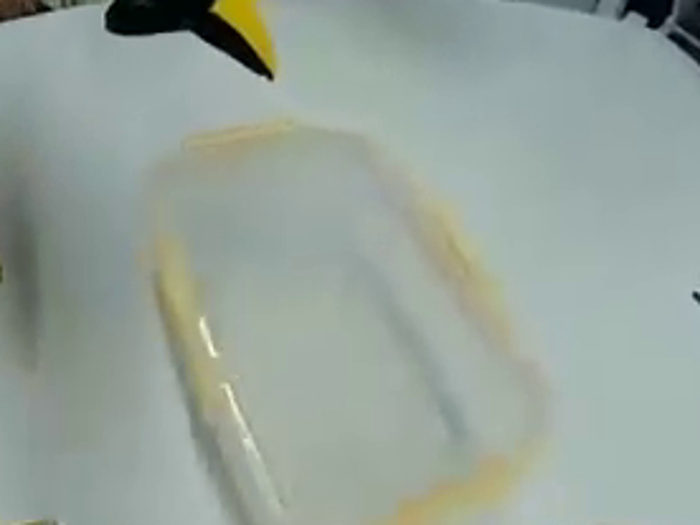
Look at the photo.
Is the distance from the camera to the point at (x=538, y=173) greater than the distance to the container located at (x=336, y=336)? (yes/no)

yes

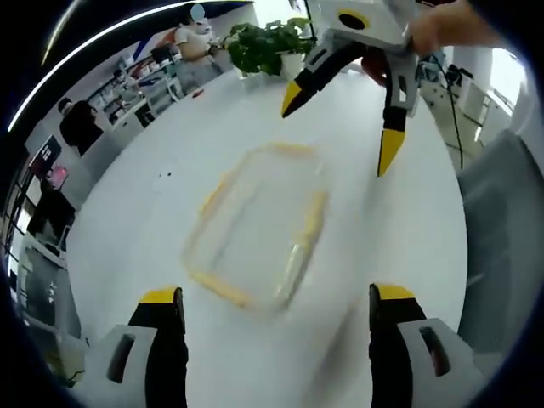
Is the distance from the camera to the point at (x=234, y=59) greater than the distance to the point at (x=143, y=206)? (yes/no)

yes

